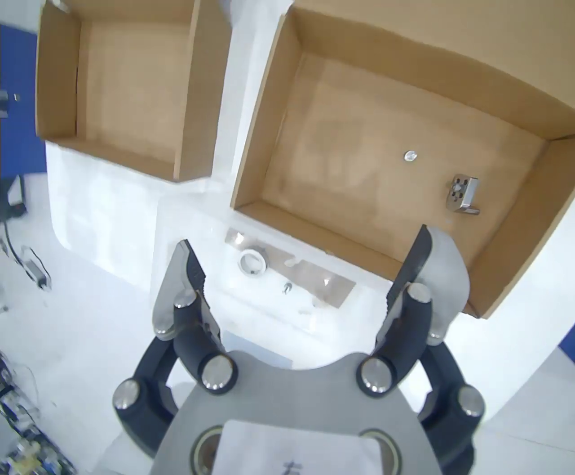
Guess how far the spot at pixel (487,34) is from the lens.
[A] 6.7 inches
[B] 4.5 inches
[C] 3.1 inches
A
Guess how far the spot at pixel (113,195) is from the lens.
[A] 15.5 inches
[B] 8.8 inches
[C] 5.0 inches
A
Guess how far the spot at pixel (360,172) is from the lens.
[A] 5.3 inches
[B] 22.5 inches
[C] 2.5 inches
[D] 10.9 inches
D
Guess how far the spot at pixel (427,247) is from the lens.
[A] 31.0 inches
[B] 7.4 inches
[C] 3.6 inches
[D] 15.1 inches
C
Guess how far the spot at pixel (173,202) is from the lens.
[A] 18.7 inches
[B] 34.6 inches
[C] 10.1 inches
C
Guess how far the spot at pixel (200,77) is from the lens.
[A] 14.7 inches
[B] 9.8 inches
B
